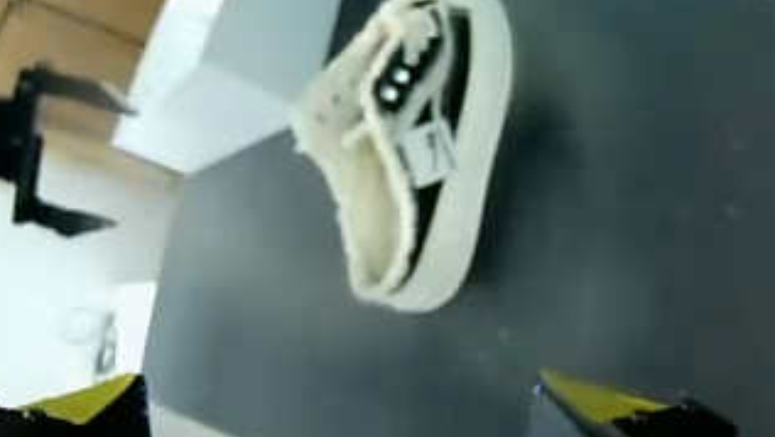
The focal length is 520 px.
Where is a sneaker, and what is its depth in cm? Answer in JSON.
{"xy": [398, 121], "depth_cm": 30.7}
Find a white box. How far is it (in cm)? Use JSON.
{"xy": [239, 38], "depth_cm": 51.4}
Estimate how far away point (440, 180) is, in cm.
31.5
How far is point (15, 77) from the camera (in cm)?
131.5
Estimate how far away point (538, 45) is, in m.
0.334
